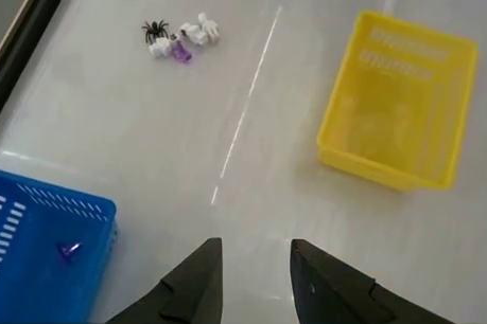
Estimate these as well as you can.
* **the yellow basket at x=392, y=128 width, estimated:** 0.123 m
